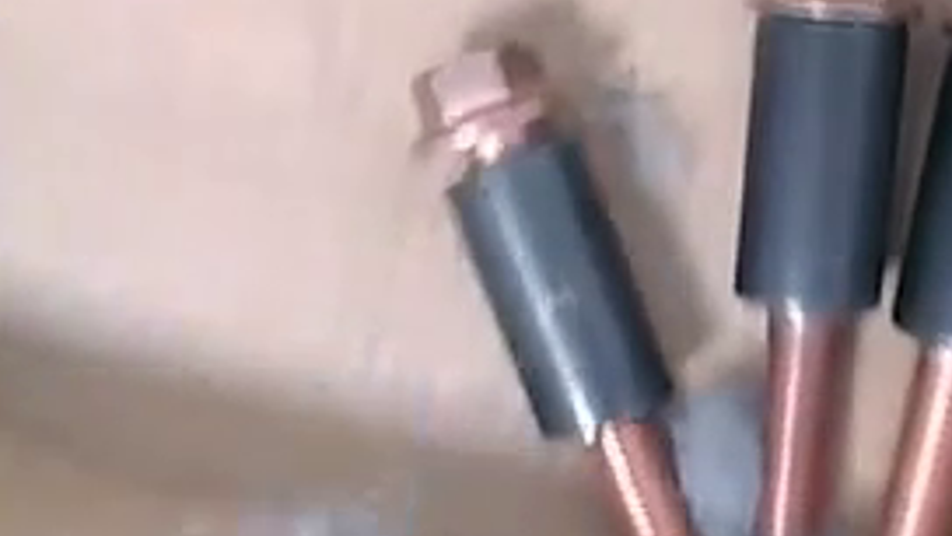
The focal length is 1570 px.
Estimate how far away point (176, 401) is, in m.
0.214
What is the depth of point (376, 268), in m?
0.209
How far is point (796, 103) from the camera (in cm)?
18.6
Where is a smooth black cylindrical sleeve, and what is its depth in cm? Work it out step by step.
Position in the image: (540, 236)
Opposite edges: (507, 155), (613, 418)
Size in pixels = sqrt((613 - 507)**2 + (418 - 155)**2) = 284 px
Physical size ~ 3.5 cm
Depth = focal length * physical size / size in pixels = 1570 * 3.5 / 284 = 19.3 cm
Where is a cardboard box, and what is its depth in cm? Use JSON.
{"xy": [43, 253], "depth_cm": 21.3}
